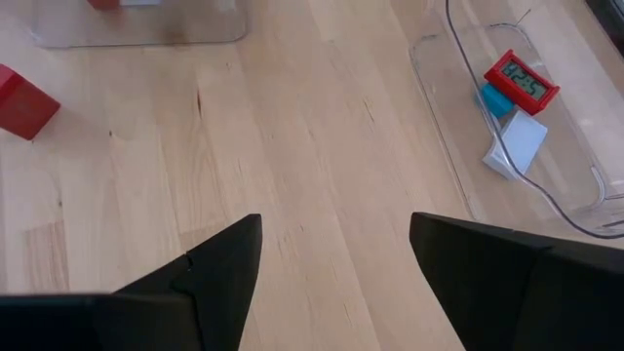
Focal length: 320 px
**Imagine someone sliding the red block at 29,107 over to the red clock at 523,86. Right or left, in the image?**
right

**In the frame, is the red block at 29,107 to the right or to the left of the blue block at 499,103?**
left

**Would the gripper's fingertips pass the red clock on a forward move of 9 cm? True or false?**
false

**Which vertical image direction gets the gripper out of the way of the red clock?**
down

